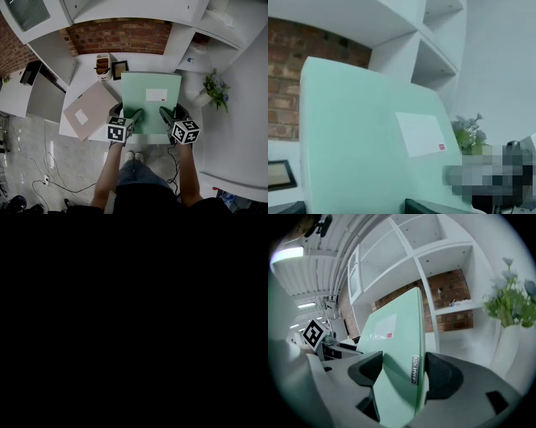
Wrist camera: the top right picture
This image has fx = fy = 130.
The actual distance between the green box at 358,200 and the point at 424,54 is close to 47.4 centimeters.
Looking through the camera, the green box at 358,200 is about 5.9 centimeters away.
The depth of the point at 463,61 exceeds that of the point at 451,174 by 43.3 centimeters.
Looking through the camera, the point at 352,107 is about 9.3 centimeters away.
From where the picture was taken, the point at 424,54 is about 45.8 centimeters away.
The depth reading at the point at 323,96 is 8.5 centimeters.
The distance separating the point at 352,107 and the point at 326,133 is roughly 3.0 centimeters.
